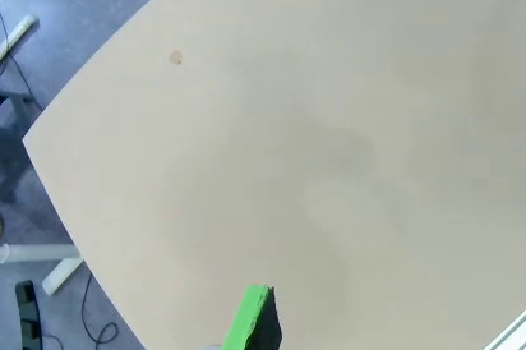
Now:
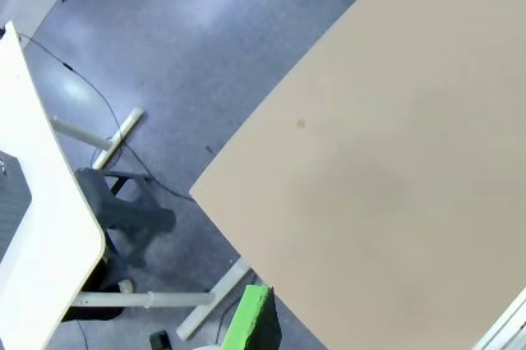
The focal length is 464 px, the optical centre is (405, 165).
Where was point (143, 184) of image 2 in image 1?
[21, 106]
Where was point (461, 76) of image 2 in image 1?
[430, 20]
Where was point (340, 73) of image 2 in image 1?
out of view
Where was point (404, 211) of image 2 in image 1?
[312, 216]
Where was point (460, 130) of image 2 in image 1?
[416, 103]
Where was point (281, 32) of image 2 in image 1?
out of view
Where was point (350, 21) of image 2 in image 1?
out of view
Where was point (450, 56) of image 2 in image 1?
out of view
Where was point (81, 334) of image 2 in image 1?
out of view
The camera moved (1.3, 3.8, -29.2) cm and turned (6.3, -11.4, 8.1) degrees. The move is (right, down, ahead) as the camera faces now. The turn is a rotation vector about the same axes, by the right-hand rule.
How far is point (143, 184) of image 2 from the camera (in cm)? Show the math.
Match in image 1: (21, 106)
Lens distortion: too large to triangulate
Depth by eye: about 193.3 cm
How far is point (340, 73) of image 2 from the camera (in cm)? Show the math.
Match in image 1: out of view, so can't triangulate
Depth by eye: about 87.3 cm
